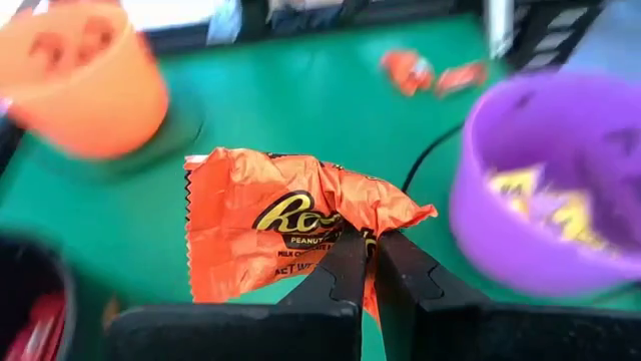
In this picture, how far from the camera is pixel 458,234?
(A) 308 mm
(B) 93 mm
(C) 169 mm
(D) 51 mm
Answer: (A)
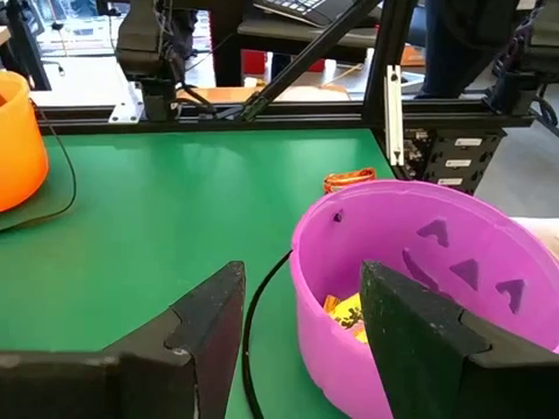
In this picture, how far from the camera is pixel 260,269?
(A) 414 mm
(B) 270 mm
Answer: (A)
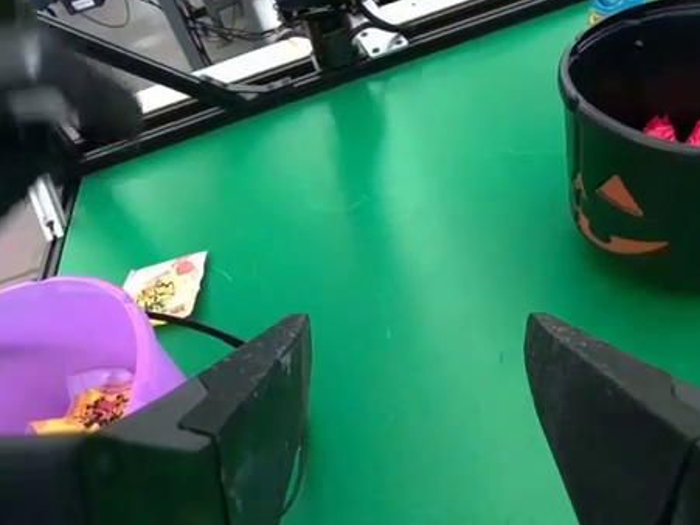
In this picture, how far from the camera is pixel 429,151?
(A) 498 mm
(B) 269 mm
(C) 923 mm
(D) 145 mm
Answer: (A)
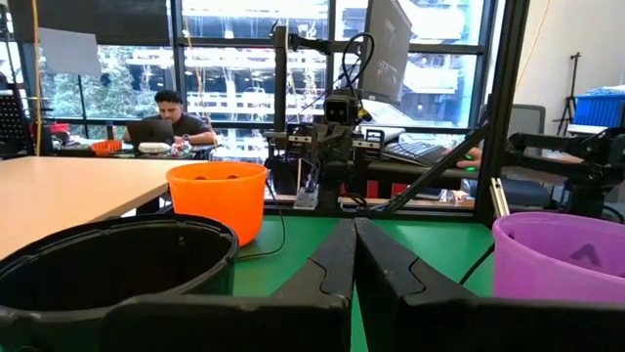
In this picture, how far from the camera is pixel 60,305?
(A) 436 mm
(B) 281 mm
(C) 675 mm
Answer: (B)
